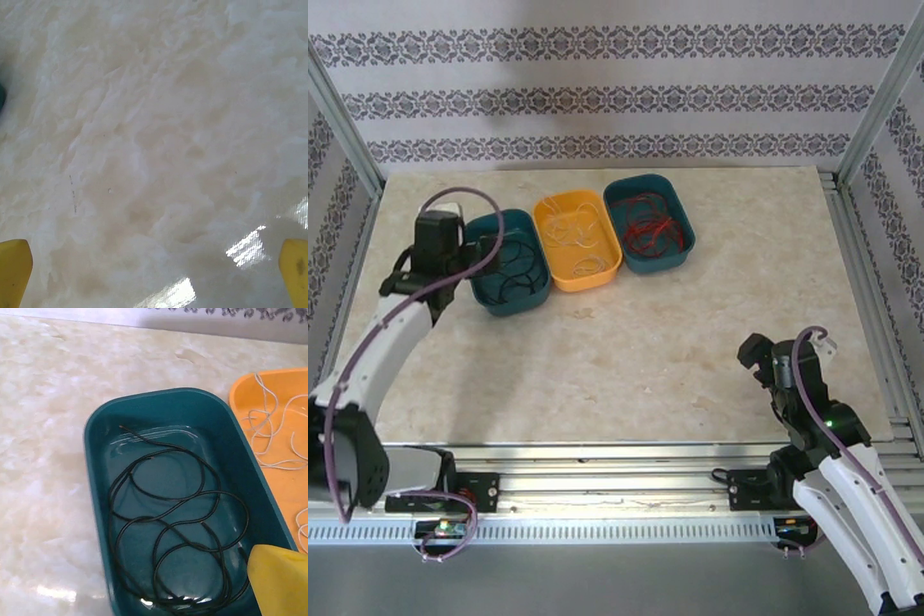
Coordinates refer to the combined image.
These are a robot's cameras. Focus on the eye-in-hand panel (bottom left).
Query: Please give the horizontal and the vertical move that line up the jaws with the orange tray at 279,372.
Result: 19.0 centimeters to the right; 3.9 centimeters up.
